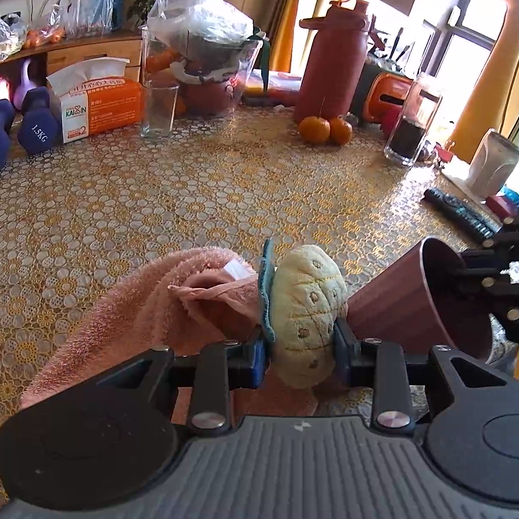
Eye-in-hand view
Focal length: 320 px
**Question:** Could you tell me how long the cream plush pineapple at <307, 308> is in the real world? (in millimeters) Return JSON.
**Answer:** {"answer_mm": 68}

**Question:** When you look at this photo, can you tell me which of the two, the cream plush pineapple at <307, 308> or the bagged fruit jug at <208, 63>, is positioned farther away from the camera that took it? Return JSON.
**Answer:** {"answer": "bagged fruit jug"}

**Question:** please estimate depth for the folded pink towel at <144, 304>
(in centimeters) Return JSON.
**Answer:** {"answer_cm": 18.4}

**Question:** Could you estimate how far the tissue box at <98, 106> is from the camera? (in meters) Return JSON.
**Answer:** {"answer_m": 0.339}

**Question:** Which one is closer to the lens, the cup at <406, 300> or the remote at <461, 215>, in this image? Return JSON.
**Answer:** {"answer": "cup"}

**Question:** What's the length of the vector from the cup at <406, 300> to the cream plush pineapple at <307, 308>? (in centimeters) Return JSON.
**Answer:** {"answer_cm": 4.8}

